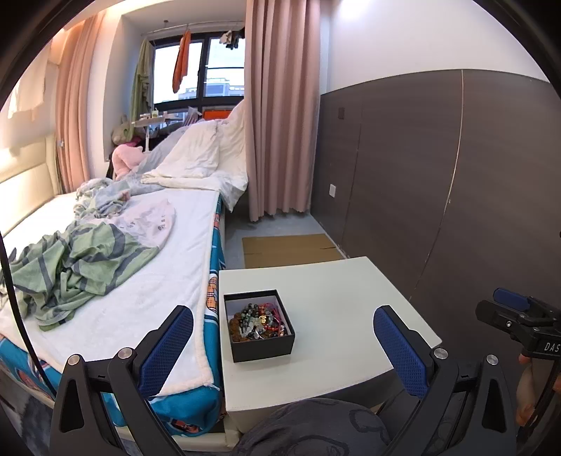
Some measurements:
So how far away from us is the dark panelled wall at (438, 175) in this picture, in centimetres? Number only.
66.9

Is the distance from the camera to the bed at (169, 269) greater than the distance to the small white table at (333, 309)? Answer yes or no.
Yes.

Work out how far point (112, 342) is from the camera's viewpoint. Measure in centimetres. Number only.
29.8

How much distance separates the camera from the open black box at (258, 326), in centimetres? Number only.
36.1

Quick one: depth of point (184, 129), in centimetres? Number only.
168.6

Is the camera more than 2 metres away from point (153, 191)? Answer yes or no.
No.

